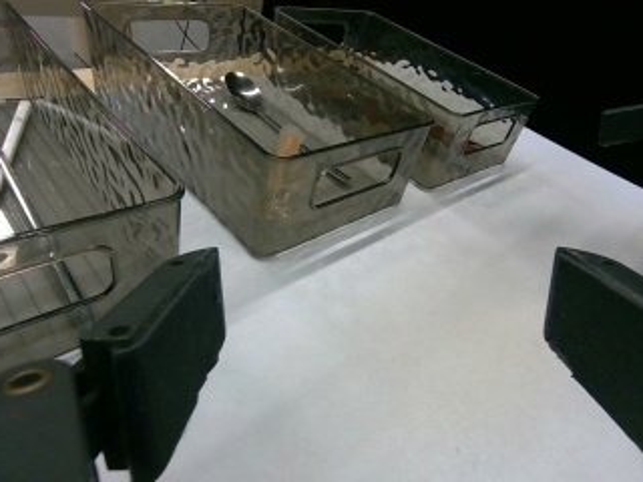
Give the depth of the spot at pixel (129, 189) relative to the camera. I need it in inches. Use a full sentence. The image puts the spot at pixel (129, 189) at a depth of 9.7 in.
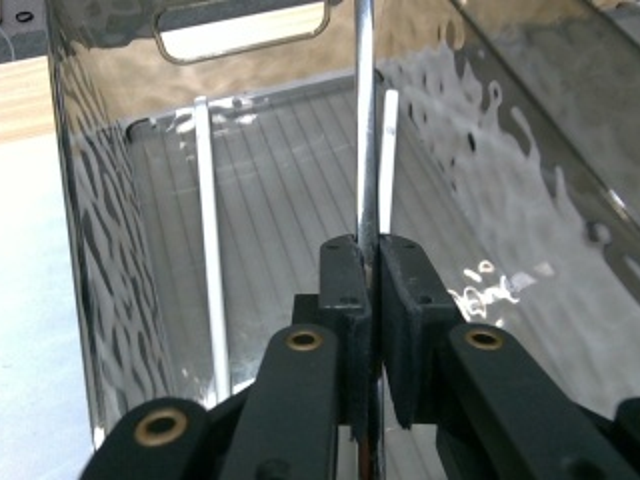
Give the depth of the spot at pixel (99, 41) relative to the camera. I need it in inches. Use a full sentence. The image puts the spot at pixel (99, 41) at a depth of 7.7 in.
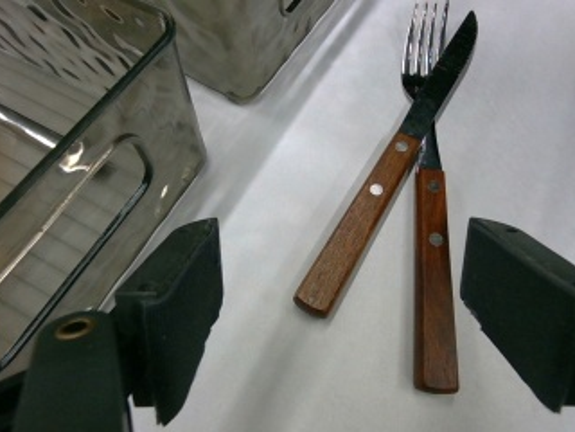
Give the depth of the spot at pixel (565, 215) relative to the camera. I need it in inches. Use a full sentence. The image puts the spot at pixel (565, 215) at a depth of 7.2 in.
